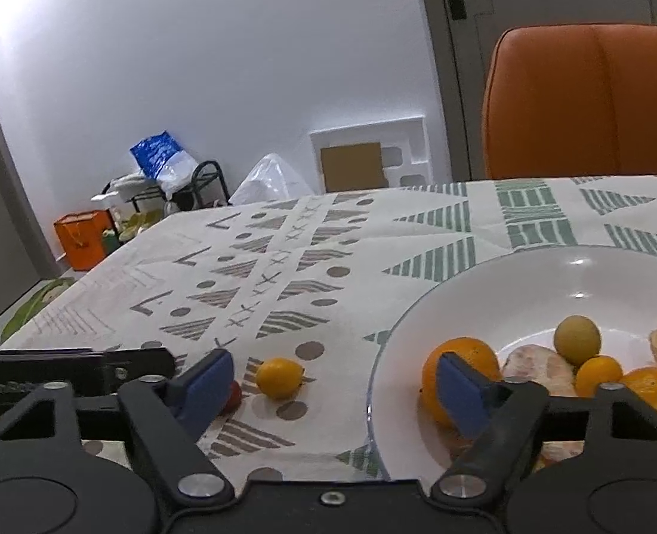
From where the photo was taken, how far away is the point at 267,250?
16.74 inches

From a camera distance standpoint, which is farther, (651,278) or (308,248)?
(308,248)

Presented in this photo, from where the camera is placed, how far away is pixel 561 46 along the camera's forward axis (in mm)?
571

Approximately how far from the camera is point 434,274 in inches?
12.71

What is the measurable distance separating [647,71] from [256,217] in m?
0.650

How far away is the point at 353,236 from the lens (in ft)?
1.329

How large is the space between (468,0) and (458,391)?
1588 millimetres

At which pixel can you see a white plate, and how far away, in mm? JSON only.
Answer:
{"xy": [619, 269], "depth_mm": 222}

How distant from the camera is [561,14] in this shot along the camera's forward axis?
1208 mm

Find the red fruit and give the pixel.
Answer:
(234, 395)

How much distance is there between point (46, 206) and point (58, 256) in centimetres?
33.8

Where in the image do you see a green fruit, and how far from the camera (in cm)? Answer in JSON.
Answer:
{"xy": [577, 339], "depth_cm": 20.2}

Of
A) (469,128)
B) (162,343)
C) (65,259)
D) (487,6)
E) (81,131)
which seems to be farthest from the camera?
(65,259)

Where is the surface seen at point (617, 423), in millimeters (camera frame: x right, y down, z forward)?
(60, 33, 74)

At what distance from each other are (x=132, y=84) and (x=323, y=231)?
1.901 meters

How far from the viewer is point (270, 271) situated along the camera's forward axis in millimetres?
389

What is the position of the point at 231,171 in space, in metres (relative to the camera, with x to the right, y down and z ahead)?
(-0.436, -0.428, 1.946)

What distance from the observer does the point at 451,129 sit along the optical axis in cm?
156.6

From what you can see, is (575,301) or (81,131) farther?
(81,131)

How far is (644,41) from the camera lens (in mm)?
525
